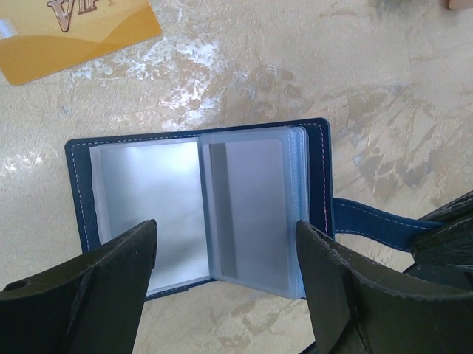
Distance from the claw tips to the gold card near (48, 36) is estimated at 13.7cm.
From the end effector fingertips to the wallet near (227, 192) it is 2.7cm.
